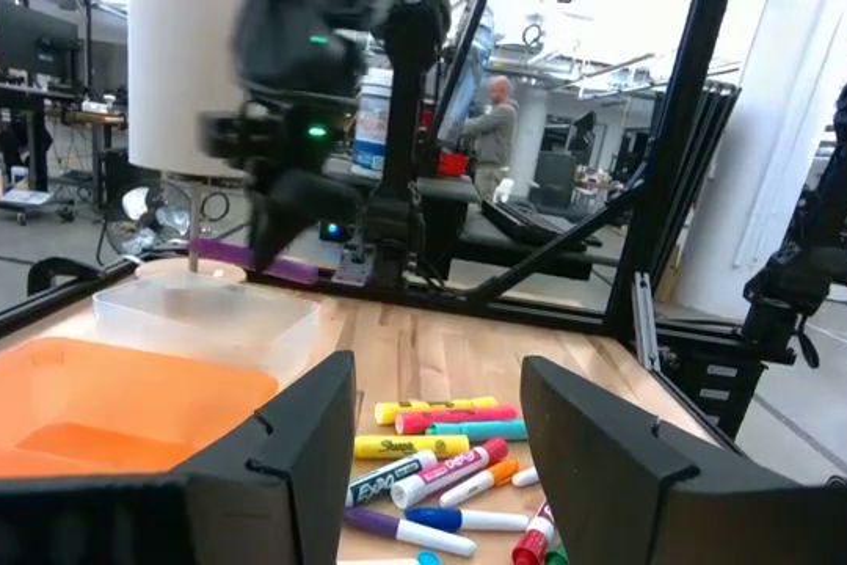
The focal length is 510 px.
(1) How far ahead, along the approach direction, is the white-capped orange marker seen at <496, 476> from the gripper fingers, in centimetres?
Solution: 20.6
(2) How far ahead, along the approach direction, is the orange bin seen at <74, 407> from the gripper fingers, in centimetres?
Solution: 23.5
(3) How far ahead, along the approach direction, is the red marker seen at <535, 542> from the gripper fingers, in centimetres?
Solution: 14.1
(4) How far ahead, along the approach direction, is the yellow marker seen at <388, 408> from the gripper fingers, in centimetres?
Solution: 27.7
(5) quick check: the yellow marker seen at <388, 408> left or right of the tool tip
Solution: left
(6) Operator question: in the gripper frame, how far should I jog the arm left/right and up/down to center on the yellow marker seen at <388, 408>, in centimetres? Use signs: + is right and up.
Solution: -2.0, -19.1
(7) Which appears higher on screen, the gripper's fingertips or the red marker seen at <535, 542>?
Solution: the gripper's fingertips
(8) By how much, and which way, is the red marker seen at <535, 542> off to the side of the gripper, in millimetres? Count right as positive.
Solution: +73
